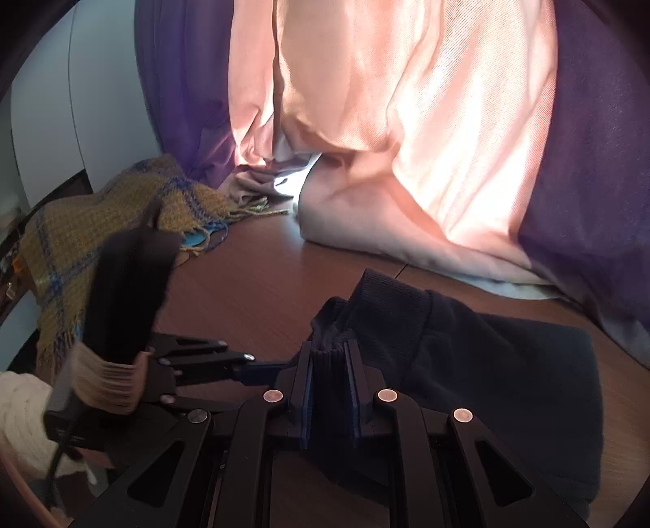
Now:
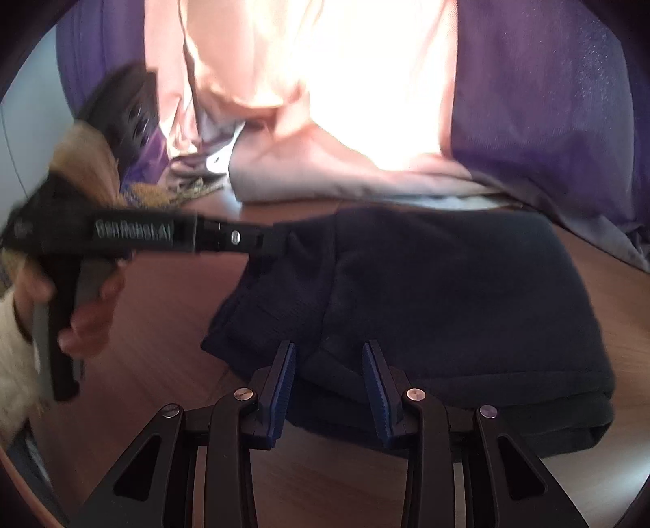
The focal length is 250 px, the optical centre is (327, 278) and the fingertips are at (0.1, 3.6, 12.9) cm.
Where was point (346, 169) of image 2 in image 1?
[416, 235]
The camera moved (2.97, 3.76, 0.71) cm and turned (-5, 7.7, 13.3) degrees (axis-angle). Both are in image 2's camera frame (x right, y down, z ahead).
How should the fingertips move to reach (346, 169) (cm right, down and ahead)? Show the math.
Match in image 1: (416, 235)
Lens distortion: too large to triangulate
Estimated depth ≈ 29.6 cm
Right of the camera ≈ 2.4 cm
Down from the camera ≈ -13.8 cm
Offset = (right, down, depth) − fingertips = (2.4, -13.8, 29.6) − (0.1, 3.6, 12.9) = (2.3, -17.4, 16.7) cm
Between the fingers? no
